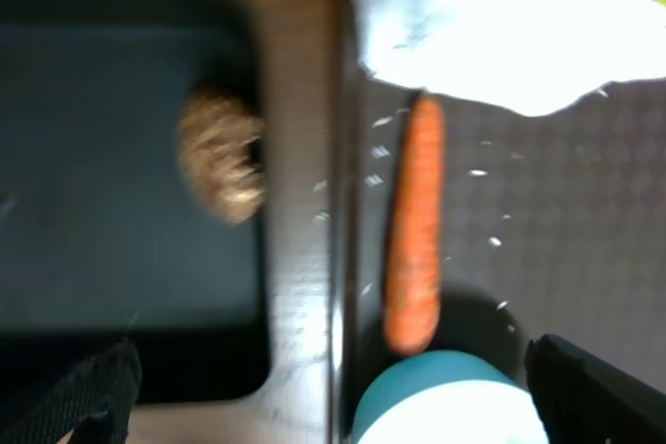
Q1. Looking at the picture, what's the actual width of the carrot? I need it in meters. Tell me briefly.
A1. 0.024 m or so.

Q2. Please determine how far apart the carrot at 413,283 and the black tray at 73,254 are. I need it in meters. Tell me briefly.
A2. About 0.176 m.

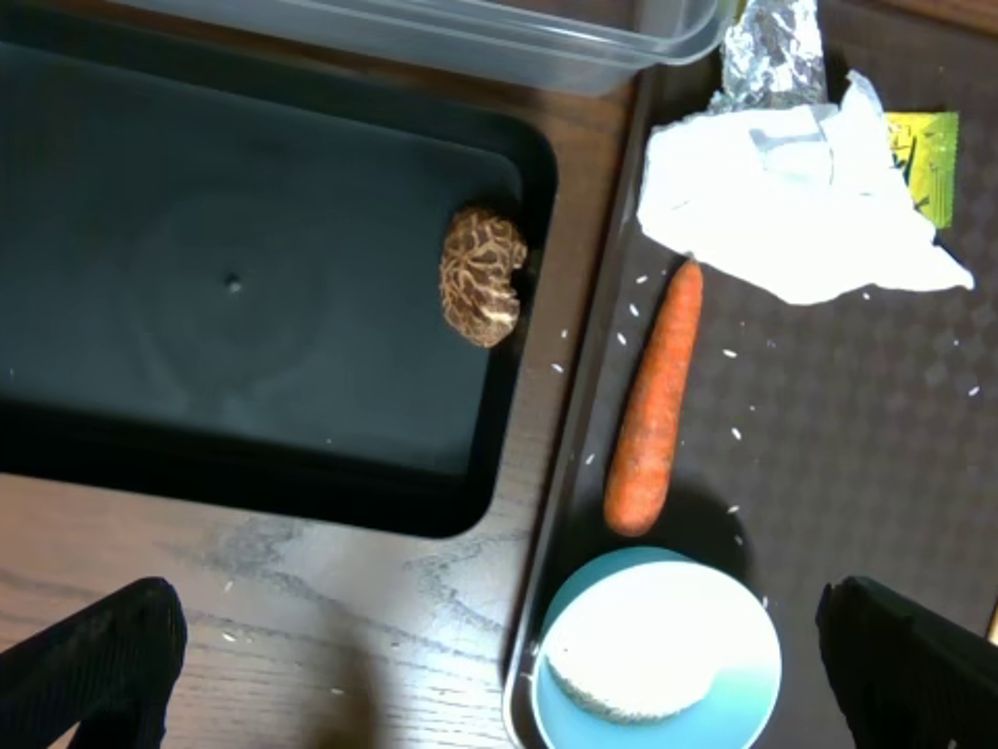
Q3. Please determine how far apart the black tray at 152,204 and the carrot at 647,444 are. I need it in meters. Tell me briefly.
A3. About 0.252 m.

